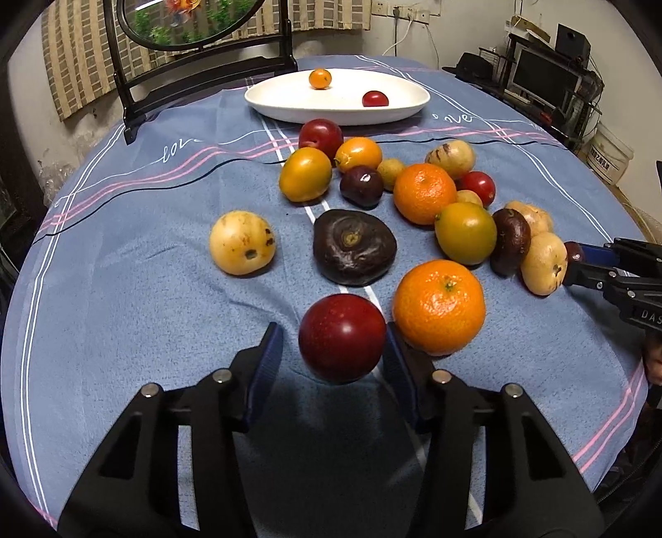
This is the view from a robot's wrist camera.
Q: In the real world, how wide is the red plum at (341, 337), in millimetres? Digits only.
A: 35
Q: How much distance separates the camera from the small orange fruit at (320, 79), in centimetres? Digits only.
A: 33.2
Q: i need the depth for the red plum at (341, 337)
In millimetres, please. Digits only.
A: 91
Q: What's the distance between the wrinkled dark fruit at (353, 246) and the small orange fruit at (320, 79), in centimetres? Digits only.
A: 34.9
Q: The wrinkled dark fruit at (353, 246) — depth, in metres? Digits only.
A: 0.133
